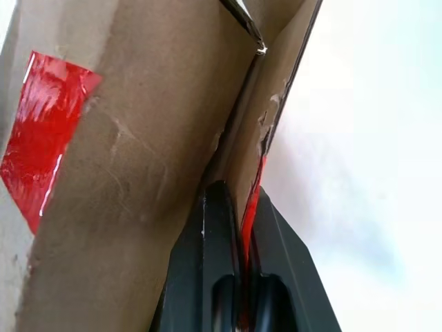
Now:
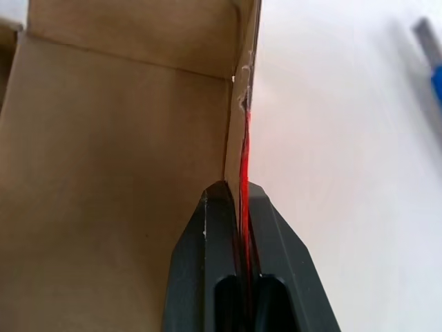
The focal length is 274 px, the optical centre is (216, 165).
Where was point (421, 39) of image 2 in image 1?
out of view
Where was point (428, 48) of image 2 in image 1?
out of view
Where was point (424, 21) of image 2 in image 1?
out of view
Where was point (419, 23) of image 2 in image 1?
out of view
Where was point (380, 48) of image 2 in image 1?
out of view
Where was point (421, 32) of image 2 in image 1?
out of view
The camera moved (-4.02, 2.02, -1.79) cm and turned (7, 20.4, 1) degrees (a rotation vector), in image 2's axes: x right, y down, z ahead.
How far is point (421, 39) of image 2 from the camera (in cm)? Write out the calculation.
In image 1: out of view, so can't triangulate
Depth by eye: about 14.6 cm
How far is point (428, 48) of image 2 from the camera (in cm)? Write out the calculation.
In image 1: out of view, so can't triangulate
Depth by eye: about 14.5 cm
